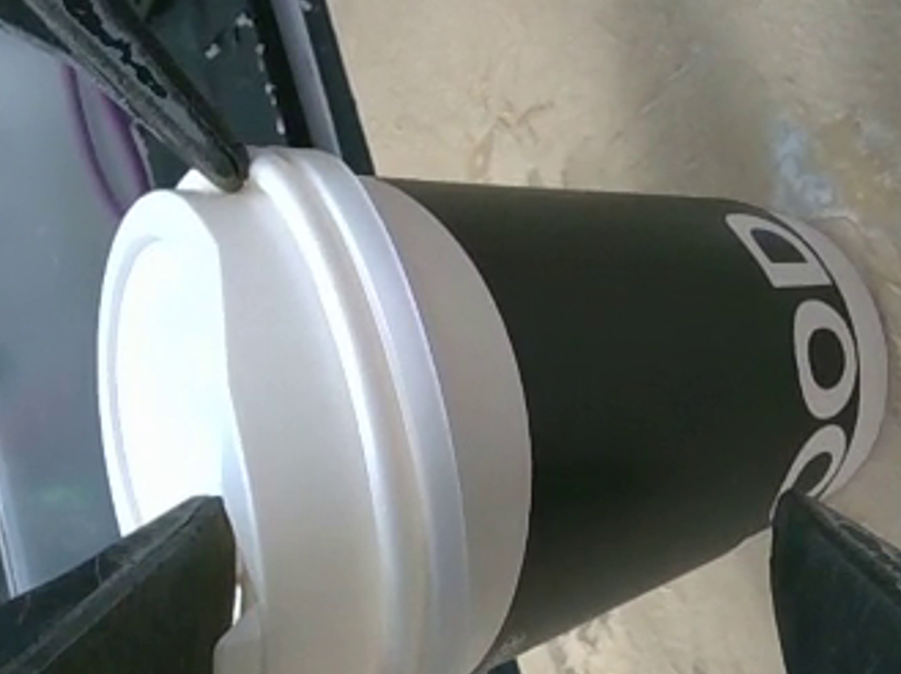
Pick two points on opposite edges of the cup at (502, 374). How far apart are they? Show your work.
True size ≈ 12.9 cm
Opposite edges: (125, 529), (827, 242)
Apparent size = sqrt((827 - 125)^2 + (529 - 242)^2) = 758 px
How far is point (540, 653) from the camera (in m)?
0.295
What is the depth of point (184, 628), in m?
0.121
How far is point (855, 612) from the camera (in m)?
0.113
